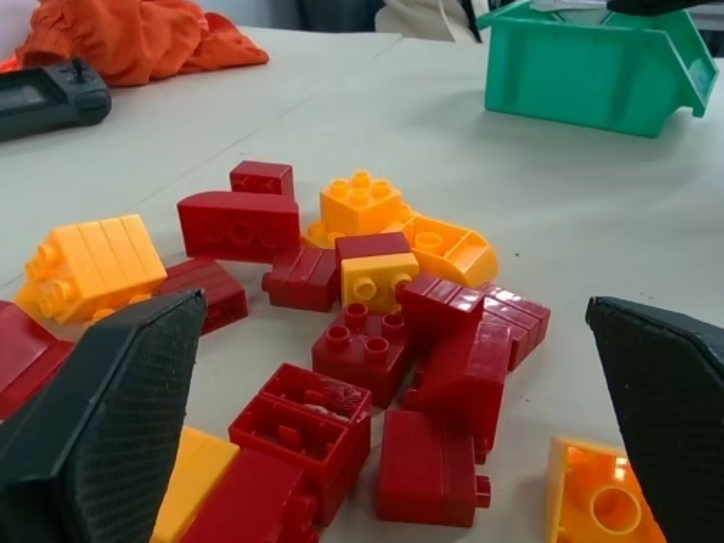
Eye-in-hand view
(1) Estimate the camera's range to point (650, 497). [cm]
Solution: Its depth is about 8.1 centimeters.
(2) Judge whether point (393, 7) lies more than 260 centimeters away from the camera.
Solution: Nope
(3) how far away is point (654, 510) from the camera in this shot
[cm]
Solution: Close to 8.0 centimeters.
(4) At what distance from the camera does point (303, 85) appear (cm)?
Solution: The camera is 60.9 centimeters from point (303, 85).
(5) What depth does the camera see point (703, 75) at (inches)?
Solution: Roughly 19.5 inches from the viewpoint.
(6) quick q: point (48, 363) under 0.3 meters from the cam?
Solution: Yep
